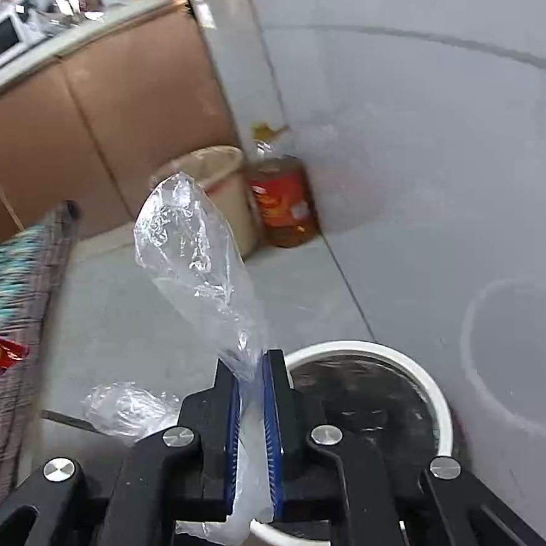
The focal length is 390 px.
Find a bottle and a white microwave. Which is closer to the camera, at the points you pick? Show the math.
Bottle: pixel (277, 177), depth ≈ 98.1 cm
White microwave: pixel (6, 36), depth ≈ 127.8 cm
Compare the depths: 98.1 < 127.8
Closer: bottle
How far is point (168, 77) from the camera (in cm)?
107.7
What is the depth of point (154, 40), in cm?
100.3
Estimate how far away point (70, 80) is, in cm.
103.1
